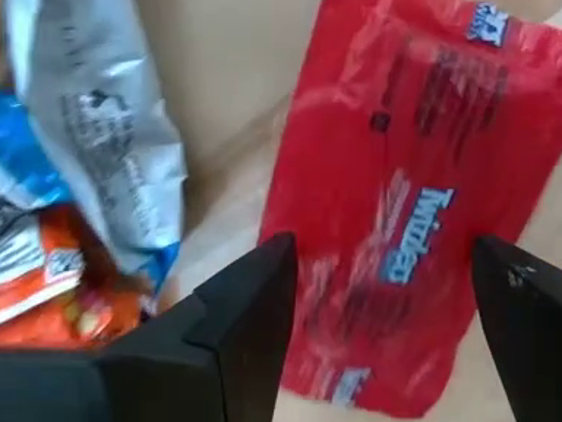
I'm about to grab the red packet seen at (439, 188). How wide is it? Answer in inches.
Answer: It's about 2 in across.
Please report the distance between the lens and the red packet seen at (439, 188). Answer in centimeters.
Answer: Around 10 cm.
